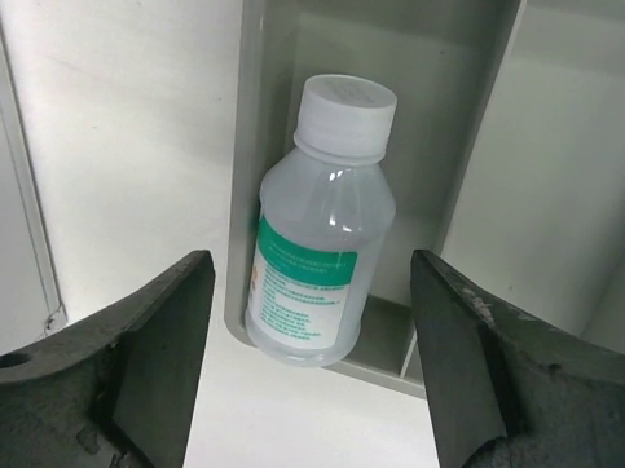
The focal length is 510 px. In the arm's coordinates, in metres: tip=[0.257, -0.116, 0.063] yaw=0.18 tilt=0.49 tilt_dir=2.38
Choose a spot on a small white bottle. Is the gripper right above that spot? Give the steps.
Small white bottle: pixel (328, 206)
Going straight down, the gripper lands at: (315, 245)
Error right in the picture ≈ 0.003 m
Error up in the picture ≈ 0.012 m
Picture right, in the arm's axes = (cos(yaw), sin(yaw)) = (cos(0.18), sin(0.18)) = (0.984, 0.179)
Picture up, in the arm's axes = (-sin(yaw), cos(yaw)) = (-0.179, 0.984)
Move = error right · picture right + error up · picture up = 0.003 · (0.984, 0.179) + 0.012 · (-0.179, 0.984) = (0.001, 0.012) m
Target = tip + move = (0.257, -0.116) + (0.001, 0.012) = (0.258, -0.104) m
Distance to move = √(0.001² + 0.012²) = 0.012 m
Lined up (within 0.02 m)? 0.012 < 0.02, so yes
